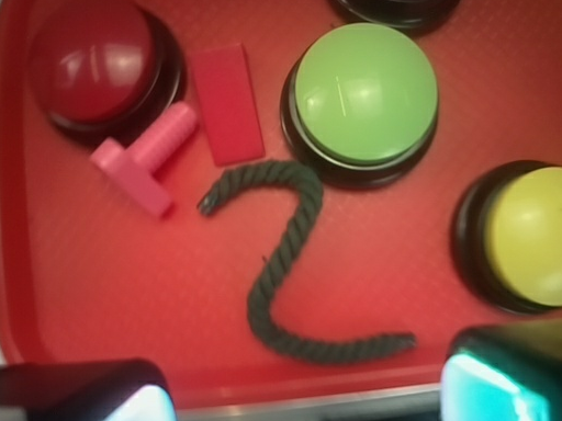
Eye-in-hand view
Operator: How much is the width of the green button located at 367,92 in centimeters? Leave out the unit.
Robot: 6.9
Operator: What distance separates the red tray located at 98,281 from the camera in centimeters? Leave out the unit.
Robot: 20.0
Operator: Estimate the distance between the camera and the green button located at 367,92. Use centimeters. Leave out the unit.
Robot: 17.1
